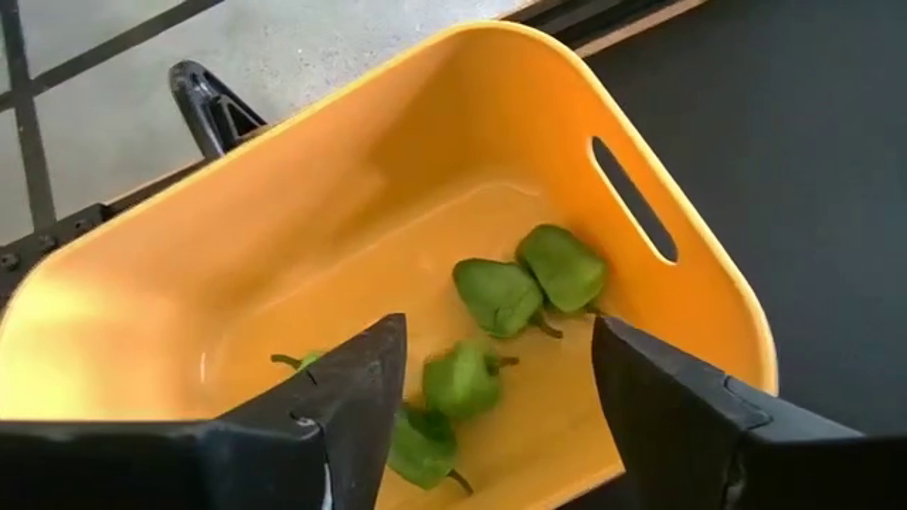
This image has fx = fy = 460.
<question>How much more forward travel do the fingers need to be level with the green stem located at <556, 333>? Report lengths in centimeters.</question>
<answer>7.2 centimeters</answer>
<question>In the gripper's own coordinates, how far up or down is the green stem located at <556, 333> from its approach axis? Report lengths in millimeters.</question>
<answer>down 38 millimeters</answer>
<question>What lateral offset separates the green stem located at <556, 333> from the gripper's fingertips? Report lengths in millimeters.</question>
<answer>right 30 millimeters</answer>
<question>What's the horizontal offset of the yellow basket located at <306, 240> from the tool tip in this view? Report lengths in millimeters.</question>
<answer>left 77 millimeters</answer>
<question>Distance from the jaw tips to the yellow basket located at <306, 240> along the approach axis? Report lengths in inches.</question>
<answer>3.8 inches</answer>
